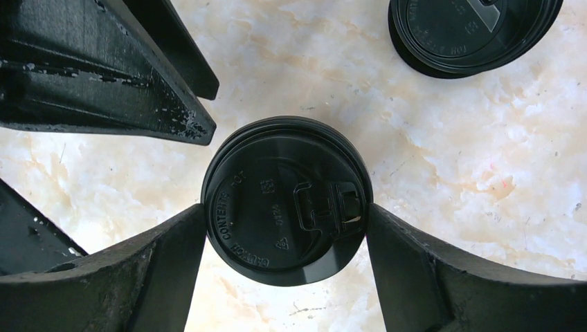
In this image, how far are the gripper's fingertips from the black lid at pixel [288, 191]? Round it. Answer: approximately 0.01m
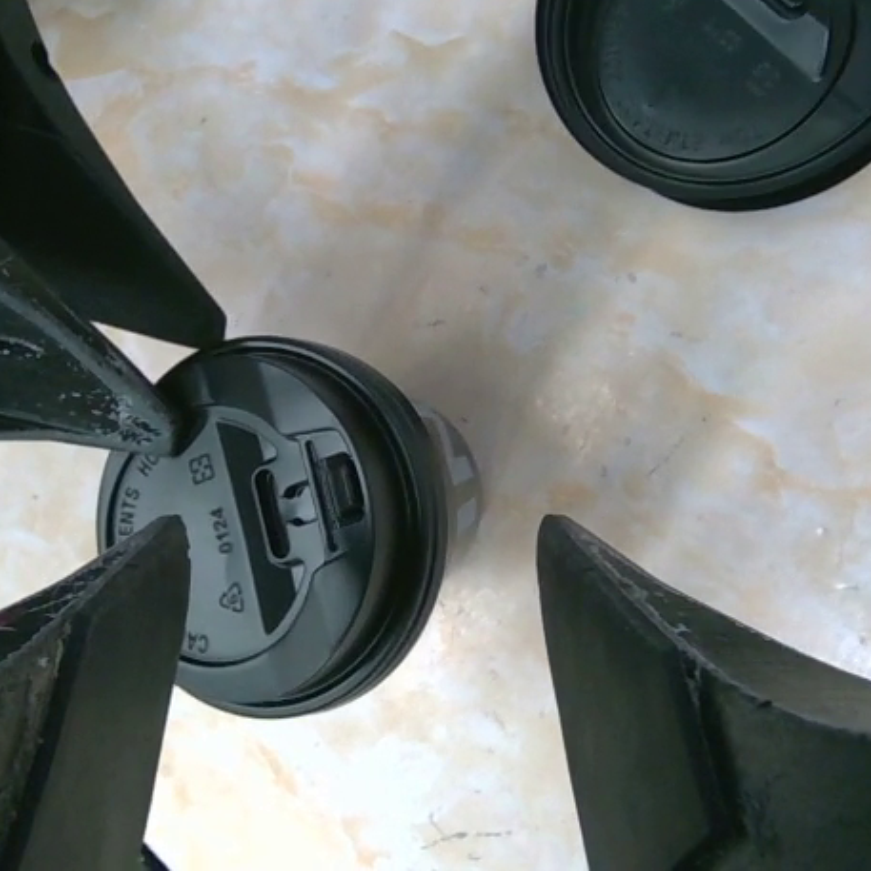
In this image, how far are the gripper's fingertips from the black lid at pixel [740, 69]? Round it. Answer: approximately 0.15m
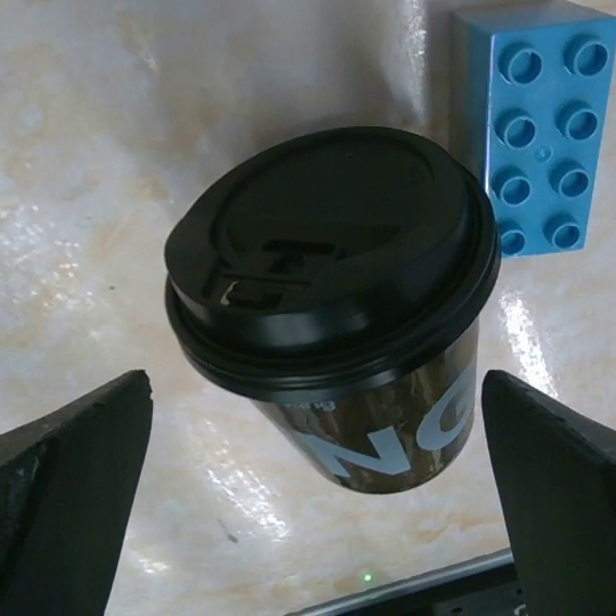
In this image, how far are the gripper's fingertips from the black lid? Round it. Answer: approximately 0.03m
